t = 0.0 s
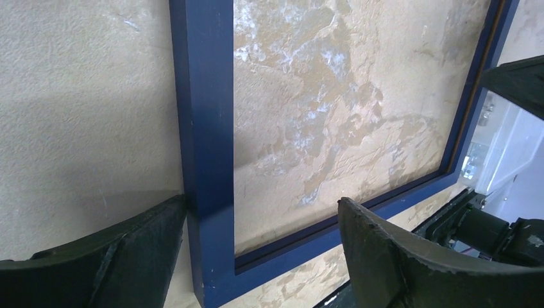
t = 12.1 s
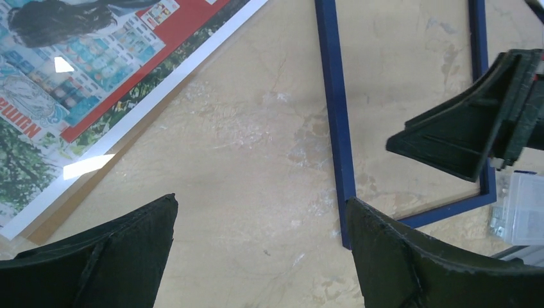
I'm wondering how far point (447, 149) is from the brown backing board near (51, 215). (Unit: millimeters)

381 mm.

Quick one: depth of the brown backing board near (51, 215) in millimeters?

275 mm.

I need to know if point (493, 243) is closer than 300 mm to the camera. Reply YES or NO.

NO.

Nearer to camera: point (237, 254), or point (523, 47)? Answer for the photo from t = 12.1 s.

Point (237, 254).

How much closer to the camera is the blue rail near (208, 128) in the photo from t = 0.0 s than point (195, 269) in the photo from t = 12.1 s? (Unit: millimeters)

201 mm.

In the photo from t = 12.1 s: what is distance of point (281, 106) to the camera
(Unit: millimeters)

368 mm.

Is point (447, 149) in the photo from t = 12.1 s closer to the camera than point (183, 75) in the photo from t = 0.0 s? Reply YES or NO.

NO.

